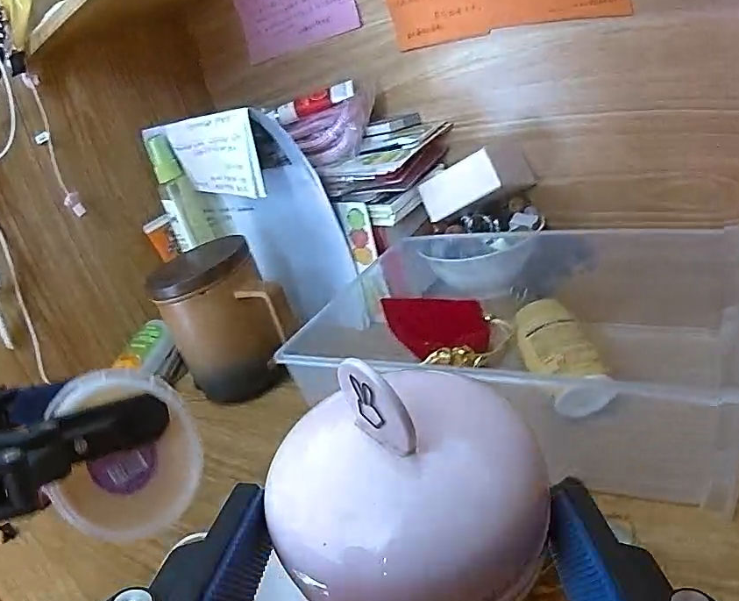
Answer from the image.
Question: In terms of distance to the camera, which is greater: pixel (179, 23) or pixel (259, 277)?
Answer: pixel (179, 23)

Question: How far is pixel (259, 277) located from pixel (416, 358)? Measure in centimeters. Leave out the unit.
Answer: 14.2

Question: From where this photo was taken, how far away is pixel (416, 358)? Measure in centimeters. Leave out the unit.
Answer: 36.9

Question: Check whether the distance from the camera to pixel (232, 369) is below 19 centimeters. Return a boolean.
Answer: False

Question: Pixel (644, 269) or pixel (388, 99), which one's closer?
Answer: pixel (644, 269)

